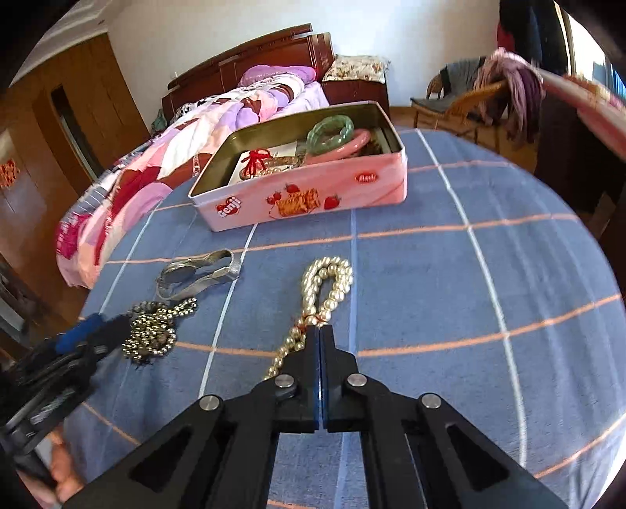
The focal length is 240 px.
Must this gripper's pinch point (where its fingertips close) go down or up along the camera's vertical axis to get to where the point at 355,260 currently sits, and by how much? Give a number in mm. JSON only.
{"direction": "up", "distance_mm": 43}

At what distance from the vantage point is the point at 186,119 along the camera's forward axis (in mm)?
1034

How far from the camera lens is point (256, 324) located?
151 millimetres

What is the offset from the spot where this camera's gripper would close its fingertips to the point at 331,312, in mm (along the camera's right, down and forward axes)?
(9, -10, 16)

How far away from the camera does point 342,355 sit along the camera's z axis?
0.094 meters

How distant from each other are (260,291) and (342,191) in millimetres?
101

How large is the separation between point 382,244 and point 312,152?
5.30 inches

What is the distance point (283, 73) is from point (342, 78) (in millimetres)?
463

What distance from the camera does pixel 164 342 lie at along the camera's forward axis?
0.500 feet

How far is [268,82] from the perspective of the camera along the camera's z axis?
132.9 cm

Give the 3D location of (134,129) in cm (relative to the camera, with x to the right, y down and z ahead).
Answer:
(-250.3, -193.1, 218.4)

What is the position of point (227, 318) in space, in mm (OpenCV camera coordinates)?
(-62, 35, 159)

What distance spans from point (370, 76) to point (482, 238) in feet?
6.352

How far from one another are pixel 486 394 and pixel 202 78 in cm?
289.5

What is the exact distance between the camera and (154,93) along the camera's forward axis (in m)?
1.937

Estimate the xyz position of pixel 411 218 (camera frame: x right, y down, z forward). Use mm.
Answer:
(76, -40, 177)

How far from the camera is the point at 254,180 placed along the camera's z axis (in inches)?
7.14

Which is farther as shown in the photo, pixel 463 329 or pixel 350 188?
pixel 350 188

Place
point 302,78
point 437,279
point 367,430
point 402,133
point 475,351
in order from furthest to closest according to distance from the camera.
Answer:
point 302,78
point 402,133
point 437,279
point 475,351
point 367,430

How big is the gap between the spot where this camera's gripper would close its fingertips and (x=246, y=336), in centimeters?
5.0

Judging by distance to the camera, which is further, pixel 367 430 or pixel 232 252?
pixel 232 252

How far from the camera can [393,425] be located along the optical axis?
0.184ft

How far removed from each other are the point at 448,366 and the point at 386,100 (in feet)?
6.749

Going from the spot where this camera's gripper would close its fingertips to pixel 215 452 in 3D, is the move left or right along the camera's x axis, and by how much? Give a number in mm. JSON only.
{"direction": "left", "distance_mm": 30}

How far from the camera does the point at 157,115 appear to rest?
2073 millimetres

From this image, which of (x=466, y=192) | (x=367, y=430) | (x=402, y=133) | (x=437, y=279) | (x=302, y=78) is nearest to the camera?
(x=367, y=430)
